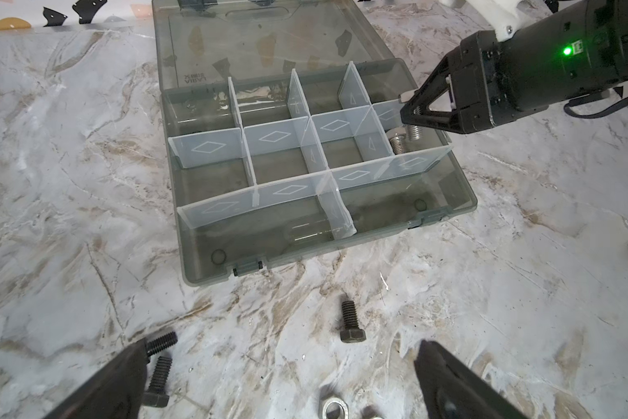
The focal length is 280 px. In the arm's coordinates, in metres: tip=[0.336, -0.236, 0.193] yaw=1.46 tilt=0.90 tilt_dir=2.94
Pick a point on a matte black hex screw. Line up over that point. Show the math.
Matte black hex screw: at (352, 334)
Where the gripper would land: (260, 343)
Gap right in the picture: about 0.082 m
Gap up in the picture: about 0.007 m
Picture right, in the arm's axes = (cos(yaw), sin(yaw)) = (cos(1.46), sin(1.46)) = (0.111, 0.994)
Picture up, in the arm's axes = (-sin(yaw), cos(yaw)) = (-0.994, 0.111)
Move = gap right * picture right + gap up * picture up = 0.082 * (0.111, 0.994) + 0.007 * (-0.994, 0.111) = (0.002, 0.082) m
Target = tip + move = (0.336, -0.236) + (0.002, 0.082) = (0.338, -0.154) m
Distance to move = sqrt(0.002^2 + 0.082^2) = 0.082 m
Already lined up (within 0.02 m)? 0.082 >= 0.02, so no
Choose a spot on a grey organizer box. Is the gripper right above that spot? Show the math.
Grey organizer box: at (292, 181)
Where the gripper would land: (260, 343)
Gap right in the picture: about 0.024 m
Gap up in the picture: about 0.131 m
Picture right, in the arm's axes = (cos(yaw), sin(yaw)) = (cos(1.46), sin(1.46)) = (0.111, 0.994)
Picture up, in the arm's axes = (-sin(yaw), cos(yaw)) = (-0.994, 0.111)
Move = gap right * picture right + gap up * picture up = 0.024 * (0.111, 0.994) + 0.131 * (-0.994, 0.111) = (-0.128, 0.038) m
Target = tip + move = (0.336, -0.236) + (-0.128, 0.038) = (0.208, -0.198) m
Distance to move = sqrt((-0.128)^2 + 0.038^2) = 0.134 m
Lined up (within 0.02 m)? 0.134 >= 0.02, so no
